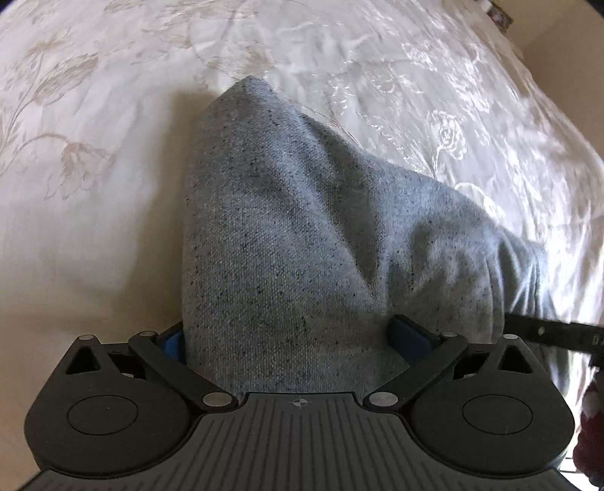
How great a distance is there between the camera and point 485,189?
0.630ft

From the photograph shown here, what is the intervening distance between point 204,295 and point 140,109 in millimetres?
102

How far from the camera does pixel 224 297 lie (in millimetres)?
98

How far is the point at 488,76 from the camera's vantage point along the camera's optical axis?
0.991 feet

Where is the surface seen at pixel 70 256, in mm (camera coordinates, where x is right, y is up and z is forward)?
(-96, 0, 89)

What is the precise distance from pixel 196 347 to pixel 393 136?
0.162 m

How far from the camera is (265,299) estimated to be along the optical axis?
0.332ft

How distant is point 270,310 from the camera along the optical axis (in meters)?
0.101

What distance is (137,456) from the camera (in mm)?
39

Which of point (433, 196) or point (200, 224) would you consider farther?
point (433, 196)

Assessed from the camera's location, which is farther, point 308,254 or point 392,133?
point 392,133

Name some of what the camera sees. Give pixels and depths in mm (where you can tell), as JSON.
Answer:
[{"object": "folded grey speckled pants", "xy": [302, 242], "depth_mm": 111}, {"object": "white embroidered bedspread", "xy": [94, 196], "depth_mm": 97}, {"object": "beige wall", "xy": [566, 57]}]

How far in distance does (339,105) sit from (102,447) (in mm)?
188

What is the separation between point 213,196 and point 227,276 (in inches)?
1.25

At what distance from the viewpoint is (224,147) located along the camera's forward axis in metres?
0.111

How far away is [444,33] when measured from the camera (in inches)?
11.94

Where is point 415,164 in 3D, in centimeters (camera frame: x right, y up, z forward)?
(7.4, 5.9, 16.6)
